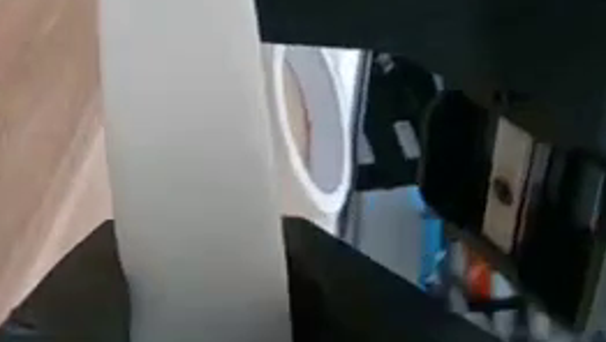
Q1. Does the gap between the lens and the spot at pixel (597, 264) exceed 8 centimetres? (Y/N)
A1. Y

Q2. Does the gap between the lens and the spot at pixel (35, 149) exceed 40 centimetres? (Y/N)
A2. N

Q3. Does the gap between the lens and the spot at pixel (498, 24) exceed 20 centimetres? (Y/N)
A3. N

Q4. Does the gap between the lens and the spot at pixel (324, 160) exceed 20 centimetres? (Y/N)
A4. Y

